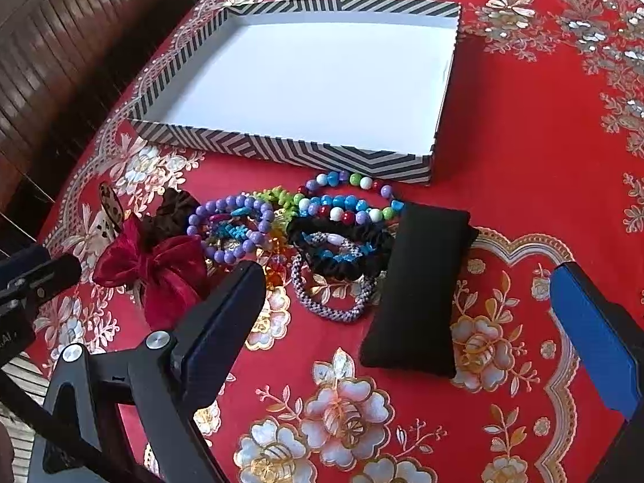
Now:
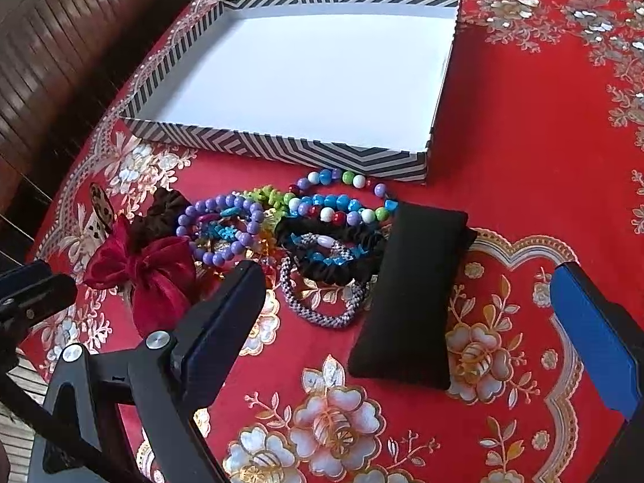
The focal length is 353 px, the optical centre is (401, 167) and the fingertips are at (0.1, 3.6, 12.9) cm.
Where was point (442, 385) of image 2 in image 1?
[448, 374]
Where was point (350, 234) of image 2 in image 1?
[359, 232]
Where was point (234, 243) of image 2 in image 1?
[245, 242]
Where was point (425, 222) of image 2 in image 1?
[429, 222]
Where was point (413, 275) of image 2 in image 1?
[420, 271]
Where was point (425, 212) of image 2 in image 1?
[430, 212]
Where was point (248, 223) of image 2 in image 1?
[259, 222]
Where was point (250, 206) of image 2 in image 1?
[261, 206]
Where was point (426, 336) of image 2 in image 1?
[431, 335]
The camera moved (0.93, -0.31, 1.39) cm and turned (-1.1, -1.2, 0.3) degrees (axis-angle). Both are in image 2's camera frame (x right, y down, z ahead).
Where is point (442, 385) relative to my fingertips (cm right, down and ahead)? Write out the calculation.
In image 1: (448, 374)
Lens distortion: too large to triangulate
Estimated depth: about 16.2 cm
Right of the camera: about 2.2 cm
Down from the camera: about 11.7 cm
From the fingertips = (right, down, depth) - fingertips = (2.2, 11.7, 16.2) - (0.1, 3.6, 12.9) = (2.1, 8.1, 3.3) cm
Would closing now pinch that exact spot? no
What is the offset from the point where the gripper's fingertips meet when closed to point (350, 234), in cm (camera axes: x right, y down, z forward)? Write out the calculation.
In image 1: (359, 232)
Lens distortion: small
Without the rotation = (359, 232) rotated by (1.1, 1.2, -0.3) degrees = (367, 225)
Disparity in x = 367 - 350 = 17 px
Pixels from centre = 367 - 401 = -34 px
Depth = (focal length * move right - pixels from centre * move ahead) / disparity = (353 * 0.93 - (-34) * 1.39) / 17 = (328.29 - (-47.26)) / 17 = 375.55 / 17 = 22.1 cm
Right of the camera: about -3.3 cm
Down from the camera: about 4.3 cm
From the fingertips = (right, down, depth) - fingertips = (-3.3, 4.3, 22.1) - (0.1, 3.6, 12.9) = (-3.4, 0.7, 9.2) cm
Would closing now pinch that exact spot? no
